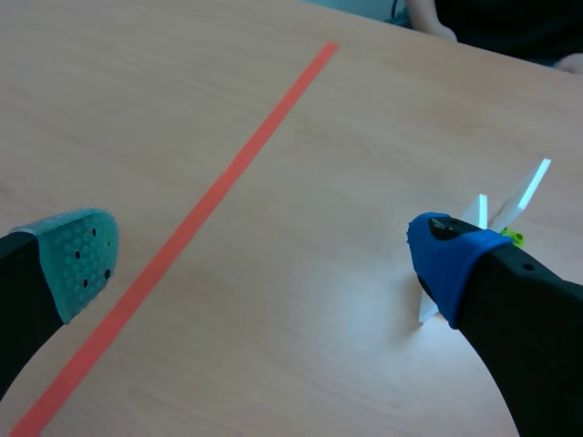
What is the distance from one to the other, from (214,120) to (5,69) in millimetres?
329

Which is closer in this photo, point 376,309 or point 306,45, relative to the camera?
point 376,309

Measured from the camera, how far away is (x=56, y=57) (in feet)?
1.718

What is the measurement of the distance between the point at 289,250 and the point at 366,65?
0.330m

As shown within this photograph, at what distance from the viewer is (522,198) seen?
0.279m

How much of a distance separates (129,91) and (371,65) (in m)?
0.348

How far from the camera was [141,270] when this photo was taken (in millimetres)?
343

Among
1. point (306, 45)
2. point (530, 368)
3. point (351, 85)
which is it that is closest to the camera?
point (530, 368)

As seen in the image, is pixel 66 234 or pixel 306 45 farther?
pixel 306 45

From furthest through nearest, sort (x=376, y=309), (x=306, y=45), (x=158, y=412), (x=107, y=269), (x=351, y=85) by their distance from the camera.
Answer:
(x=306, y=45), (x=351, y=85), (x=376, y=309), (x=158, y=412), (x=107, y=269)

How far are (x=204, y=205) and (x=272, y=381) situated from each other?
19.3cm

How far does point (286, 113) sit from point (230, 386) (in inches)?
13.01

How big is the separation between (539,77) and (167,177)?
0.552m

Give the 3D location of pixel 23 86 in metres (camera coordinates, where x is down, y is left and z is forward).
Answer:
(-0.182, 0.380, 0.487)

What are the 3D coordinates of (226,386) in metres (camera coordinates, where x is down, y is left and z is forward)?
(0.140, 0.058, 0.291)

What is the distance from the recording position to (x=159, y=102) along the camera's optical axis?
18.69 inches

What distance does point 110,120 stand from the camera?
1.490 ft

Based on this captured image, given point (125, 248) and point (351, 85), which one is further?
point (351, 85)

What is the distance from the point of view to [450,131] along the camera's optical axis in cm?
46.0

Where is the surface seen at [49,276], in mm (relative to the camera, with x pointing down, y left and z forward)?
(15, 60, 86)

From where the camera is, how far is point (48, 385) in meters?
0.286

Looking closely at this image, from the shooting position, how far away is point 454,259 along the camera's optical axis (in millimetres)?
93

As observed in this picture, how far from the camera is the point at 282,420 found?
0.916 ft
